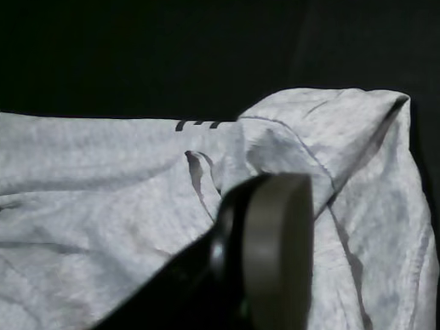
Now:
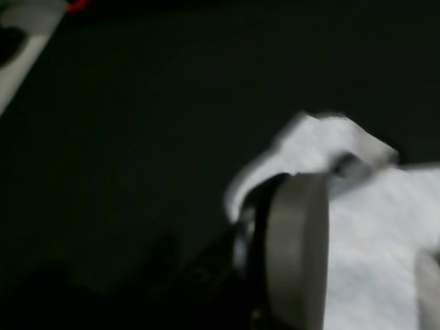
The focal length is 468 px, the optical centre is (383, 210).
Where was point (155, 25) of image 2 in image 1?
out of view
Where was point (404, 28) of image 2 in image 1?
out of view
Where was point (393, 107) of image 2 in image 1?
out of view
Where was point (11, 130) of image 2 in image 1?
out of view
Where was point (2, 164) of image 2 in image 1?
out of view
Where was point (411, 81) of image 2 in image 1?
out of view
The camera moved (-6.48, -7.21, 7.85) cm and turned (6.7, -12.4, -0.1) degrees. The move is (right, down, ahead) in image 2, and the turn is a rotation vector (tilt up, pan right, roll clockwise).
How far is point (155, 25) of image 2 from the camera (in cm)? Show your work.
Same point in image 1: out of view, so can't triangulate
Depth ≈ 50.7 cm
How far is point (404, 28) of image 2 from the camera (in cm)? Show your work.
Same point in image 1: out of view, so can't triangulate
Depth ≈ 37.4 cm
